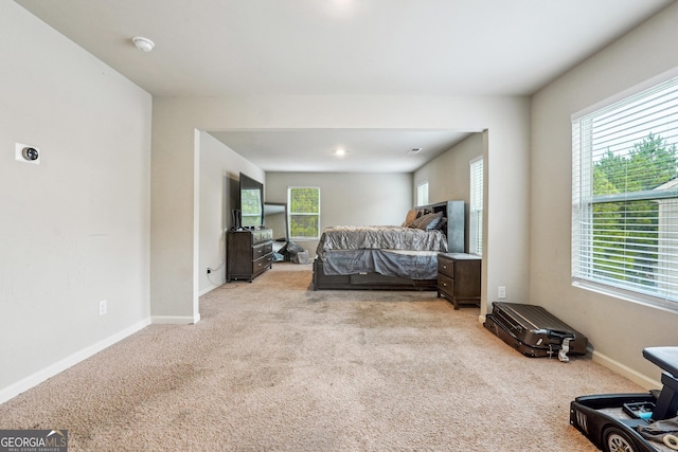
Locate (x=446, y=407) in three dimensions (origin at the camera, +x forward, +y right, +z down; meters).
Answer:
(1.60, 0.61, 1.03)

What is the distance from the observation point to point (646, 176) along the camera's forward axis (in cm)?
180

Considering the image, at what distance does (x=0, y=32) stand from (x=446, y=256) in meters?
4.25

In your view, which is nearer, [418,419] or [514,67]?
[418,419]

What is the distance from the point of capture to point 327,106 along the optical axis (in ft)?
9.37

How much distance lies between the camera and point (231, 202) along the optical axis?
520 centimetres

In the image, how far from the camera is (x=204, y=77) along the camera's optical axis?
252 cm

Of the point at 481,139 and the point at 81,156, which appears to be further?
the point at 481,139

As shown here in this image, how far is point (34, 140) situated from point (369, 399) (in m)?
2.64

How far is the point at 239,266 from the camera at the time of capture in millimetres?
4883

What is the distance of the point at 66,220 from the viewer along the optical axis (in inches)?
79.4

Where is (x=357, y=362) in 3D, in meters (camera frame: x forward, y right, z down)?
(2.11, 0.14, 1.02)

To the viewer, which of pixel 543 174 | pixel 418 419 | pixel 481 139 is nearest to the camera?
pixel 418 419

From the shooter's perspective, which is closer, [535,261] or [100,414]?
[100,414]

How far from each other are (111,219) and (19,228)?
71cm

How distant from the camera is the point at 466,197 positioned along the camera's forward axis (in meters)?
4.39

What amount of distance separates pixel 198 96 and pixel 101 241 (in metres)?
1.65

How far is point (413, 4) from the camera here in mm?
1659

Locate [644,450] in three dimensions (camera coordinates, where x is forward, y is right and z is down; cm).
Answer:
(111, 121, 89)

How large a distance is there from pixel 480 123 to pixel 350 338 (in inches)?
97.3

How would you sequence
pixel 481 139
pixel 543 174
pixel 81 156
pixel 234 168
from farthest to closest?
1. pixel 234 168
2. pixel 481 139
3. pixel 543 174
4. pixel 81 156

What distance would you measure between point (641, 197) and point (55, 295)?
3.96 m

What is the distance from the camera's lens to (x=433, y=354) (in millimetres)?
2262
